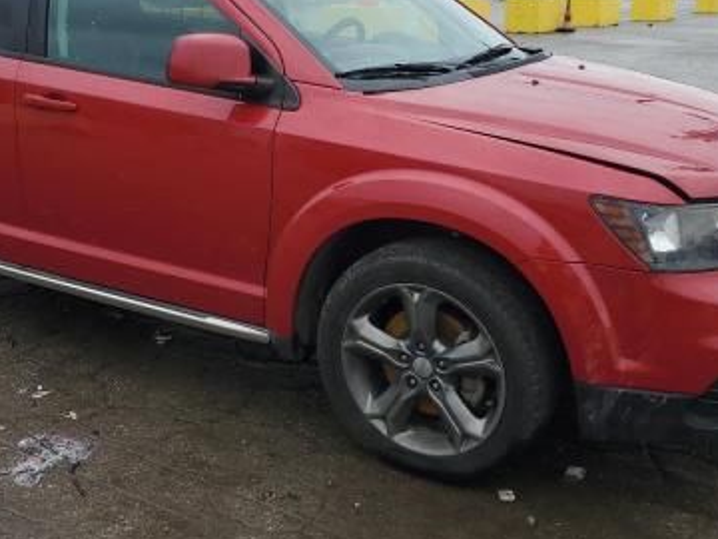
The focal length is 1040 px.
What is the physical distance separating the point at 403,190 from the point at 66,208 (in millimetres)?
1505

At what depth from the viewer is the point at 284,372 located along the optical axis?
4.41m

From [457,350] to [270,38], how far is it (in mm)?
1241

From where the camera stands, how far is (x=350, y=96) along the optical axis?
11.3 ft

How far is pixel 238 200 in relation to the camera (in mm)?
3591

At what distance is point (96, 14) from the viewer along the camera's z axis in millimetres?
3942

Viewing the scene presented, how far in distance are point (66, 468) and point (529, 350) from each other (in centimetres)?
161

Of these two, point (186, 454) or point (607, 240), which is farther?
point (186, 454)

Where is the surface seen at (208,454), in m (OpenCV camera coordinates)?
(-0.53, 0.65, 3.69)

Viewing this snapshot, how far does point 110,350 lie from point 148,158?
1167 mm

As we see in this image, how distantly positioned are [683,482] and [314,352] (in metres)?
1.34

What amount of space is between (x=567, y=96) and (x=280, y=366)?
169 cm

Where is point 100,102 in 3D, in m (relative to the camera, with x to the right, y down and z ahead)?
(-0.97, -0.62, 3.82)

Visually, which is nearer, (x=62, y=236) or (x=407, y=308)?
(x=407, y=308)

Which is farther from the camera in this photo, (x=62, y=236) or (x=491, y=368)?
(x=62, y=236)

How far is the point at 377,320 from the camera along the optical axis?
11.5ft

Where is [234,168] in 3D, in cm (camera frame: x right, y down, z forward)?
(-43, -35, 356)

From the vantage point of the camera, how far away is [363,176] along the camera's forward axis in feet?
10.9

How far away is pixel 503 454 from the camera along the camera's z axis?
10.9 feet

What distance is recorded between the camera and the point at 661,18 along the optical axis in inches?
1252

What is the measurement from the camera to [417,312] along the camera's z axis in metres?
3.36
